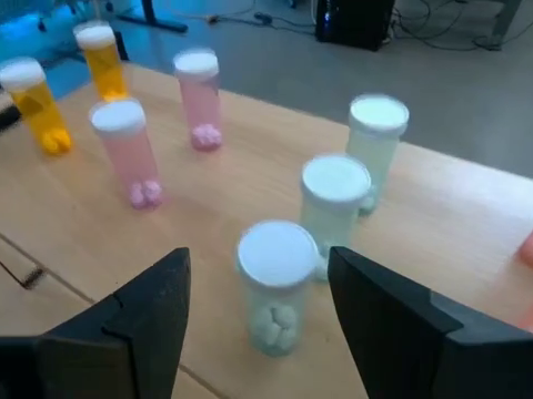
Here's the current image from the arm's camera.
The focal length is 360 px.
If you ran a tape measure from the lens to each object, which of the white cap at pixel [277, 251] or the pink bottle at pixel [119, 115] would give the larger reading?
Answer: the pink bottle
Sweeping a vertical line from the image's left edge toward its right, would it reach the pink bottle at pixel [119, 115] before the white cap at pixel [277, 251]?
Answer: yes
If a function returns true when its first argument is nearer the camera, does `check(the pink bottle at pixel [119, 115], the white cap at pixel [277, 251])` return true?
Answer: no
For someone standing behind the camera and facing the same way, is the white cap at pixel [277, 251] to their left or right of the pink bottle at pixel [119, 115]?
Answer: right
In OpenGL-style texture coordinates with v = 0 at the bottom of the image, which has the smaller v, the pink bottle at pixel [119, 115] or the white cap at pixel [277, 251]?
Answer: the white cap
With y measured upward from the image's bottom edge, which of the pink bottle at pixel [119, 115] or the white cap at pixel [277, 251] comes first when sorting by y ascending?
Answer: the white cap
